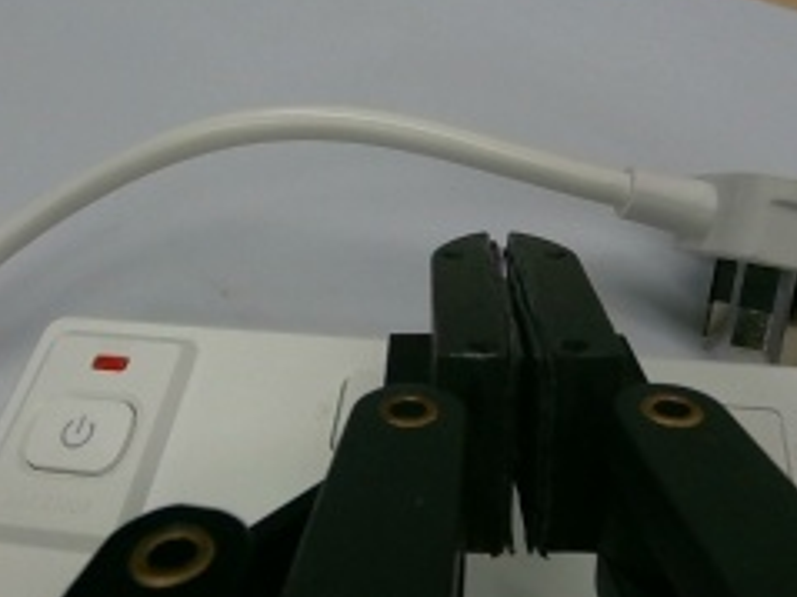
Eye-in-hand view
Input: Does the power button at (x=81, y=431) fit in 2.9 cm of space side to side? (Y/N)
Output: Y
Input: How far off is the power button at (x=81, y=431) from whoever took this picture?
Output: It's roughly 12 cm from the lens.
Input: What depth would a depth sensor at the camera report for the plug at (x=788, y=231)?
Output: That's 13 cm.
